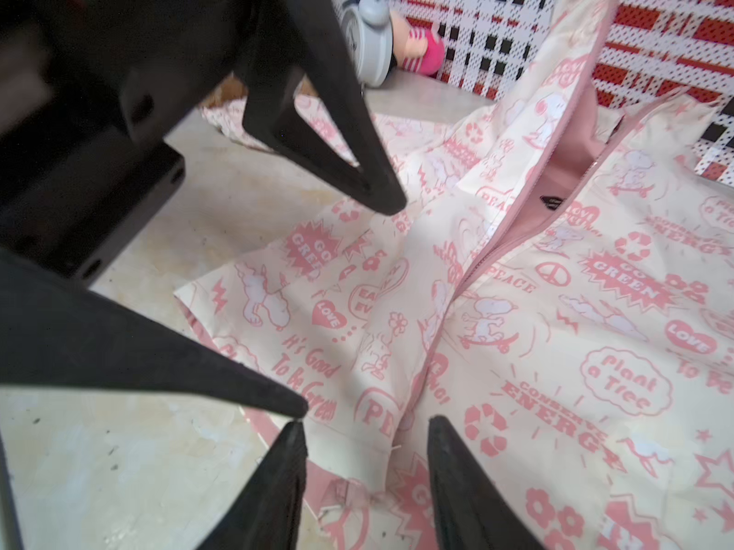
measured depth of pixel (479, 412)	20.7 centimetres
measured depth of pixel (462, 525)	6.8 centimetres
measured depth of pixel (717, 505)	17.4 centimetres
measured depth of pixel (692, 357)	22.7 centimetres
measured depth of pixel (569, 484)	18.1 centimetres
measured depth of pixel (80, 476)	17.7 centimetres
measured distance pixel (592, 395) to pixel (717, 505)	7.1 centimetres
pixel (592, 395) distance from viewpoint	21.5 centimetres
